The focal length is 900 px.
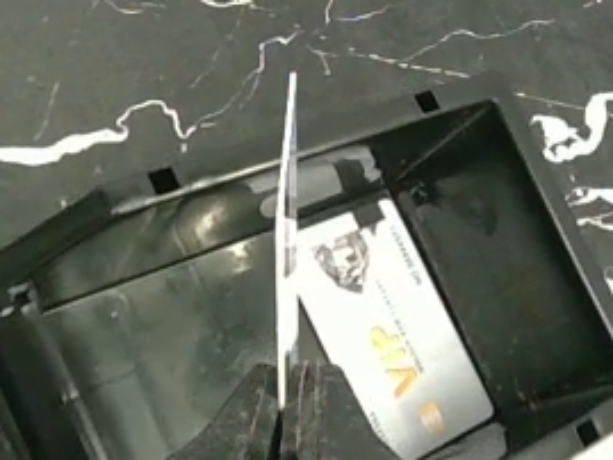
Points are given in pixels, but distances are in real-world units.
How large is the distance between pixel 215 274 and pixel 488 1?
0.192 metres

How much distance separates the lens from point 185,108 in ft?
1.103

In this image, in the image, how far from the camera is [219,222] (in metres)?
0.282

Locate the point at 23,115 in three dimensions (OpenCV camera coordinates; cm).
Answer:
(-9.7, -3.9, 31.2)

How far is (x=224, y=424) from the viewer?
11.0 cm

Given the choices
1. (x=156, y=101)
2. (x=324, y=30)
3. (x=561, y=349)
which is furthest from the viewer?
(x=324, y=30)

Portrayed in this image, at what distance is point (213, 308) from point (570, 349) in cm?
12.2

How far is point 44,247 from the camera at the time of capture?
0.237m

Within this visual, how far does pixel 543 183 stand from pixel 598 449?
0.277 ft

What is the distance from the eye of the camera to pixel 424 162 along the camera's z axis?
0.328 m

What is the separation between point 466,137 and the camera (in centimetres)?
30.7

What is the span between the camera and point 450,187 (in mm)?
324

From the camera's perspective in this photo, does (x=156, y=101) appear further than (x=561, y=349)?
Yes

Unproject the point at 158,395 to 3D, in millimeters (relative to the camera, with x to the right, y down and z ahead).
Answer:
(-48, 54, 294)

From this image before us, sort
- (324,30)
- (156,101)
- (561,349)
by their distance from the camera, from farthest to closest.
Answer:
(324,30) > (156,101) > (561,349)

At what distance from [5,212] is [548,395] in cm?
19.5

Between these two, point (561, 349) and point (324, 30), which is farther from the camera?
point (324, 30)

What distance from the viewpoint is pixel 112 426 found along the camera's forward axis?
0.285m

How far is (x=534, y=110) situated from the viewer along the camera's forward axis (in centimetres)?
40.0

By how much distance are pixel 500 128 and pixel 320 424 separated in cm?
19.9

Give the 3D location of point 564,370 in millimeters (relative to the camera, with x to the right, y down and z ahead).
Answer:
(88, 48, 301)

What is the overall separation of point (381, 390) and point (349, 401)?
0.681 feet
